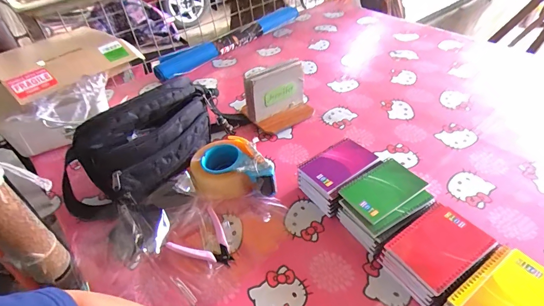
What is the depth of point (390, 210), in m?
0.529
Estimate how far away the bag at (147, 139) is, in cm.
63.6
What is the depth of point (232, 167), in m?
0.608
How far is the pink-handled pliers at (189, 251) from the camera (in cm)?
55.1
